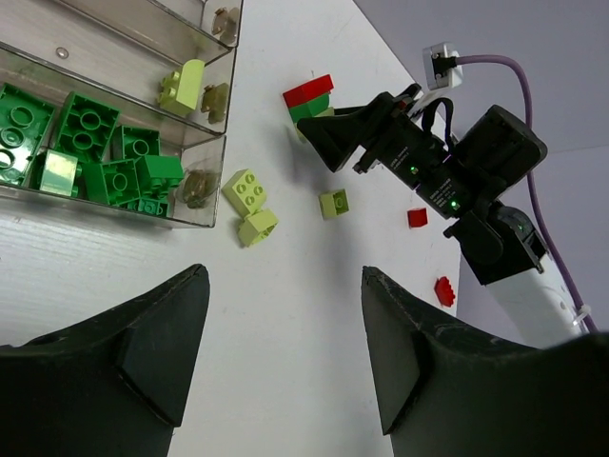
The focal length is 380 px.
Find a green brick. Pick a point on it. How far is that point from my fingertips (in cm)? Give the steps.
Where the fingertips would meet: pixel (284, 274), depth: about 14.9 cm
Green brick: pixel (242, 190), depth: about 38.0 cm
Forward = object depth - fingertip depth = 38.0 - 14.9 = 23.1 cm
Right of the fingertips: about -5.1 cm
Down from the fingertips: about -5.9 cm
Straight-line distance = sqrt(forward^2 + right^2 + down^2) = sqrt(23.1^2 + (-5.1)^2 + (-5.9)^2) = 24.4 cm
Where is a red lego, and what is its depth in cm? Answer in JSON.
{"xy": [320, 86], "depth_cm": 46.2}
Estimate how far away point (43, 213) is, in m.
0.272
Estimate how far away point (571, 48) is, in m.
0.590
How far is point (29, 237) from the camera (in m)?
0.266
